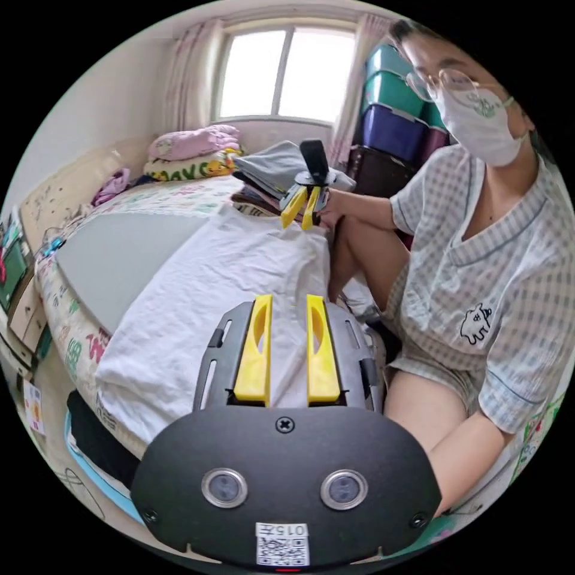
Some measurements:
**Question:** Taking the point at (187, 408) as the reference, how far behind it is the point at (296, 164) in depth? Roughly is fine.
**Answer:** The point at (296, 164) sits 355 mm further back.

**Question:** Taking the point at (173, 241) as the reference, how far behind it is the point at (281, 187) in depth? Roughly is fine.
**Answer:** The point at (281, 187) sits 98 mm further back.

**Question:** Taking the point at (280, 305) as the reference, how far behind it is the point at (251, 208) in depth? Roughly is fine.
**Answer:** The point at (251, 208) sits 298 mm further back.

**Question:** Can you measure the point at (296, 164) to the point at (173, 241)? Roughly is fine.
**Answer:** It comes to 505 mm.

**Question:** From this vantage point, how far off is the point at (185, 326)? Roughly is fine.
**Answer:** The depth is 246 mm.

